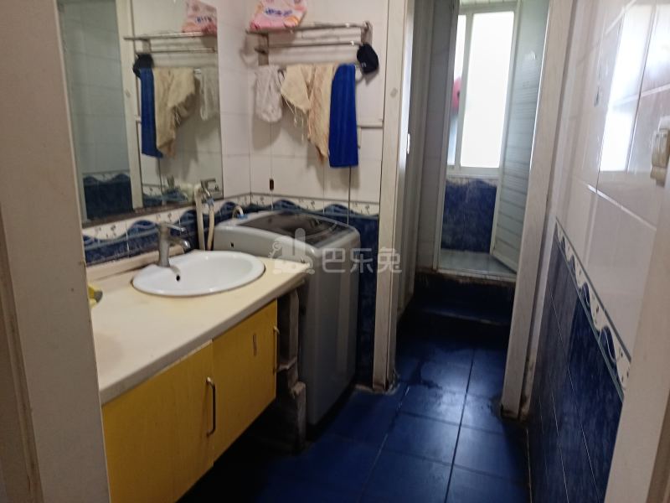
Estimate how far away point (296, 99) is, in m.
2.192
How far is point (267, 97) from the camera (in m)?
2.237
